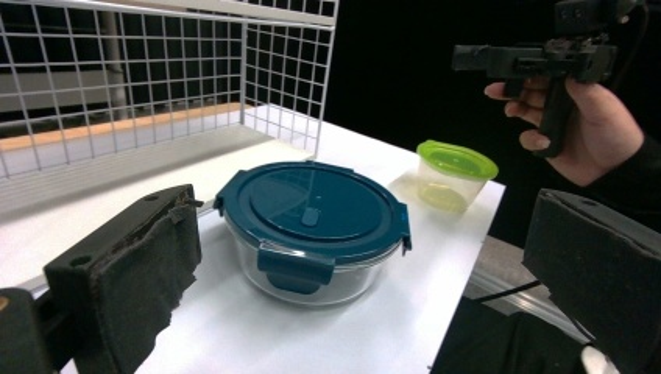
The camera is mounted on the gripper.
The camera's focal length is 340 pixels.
Can you estimate how wide the container located at (x=317, y=222) actually is? Report lengths in cm. Number only. 13.4
Estimate the true distance between the container located at (x=317, y=222) and the green lid located at (x=460, y=158). Report lengths in cm. Number only. 28.5
Which of these two is further from the camera: the container located at (x=317, y=222), the green lid? green lid
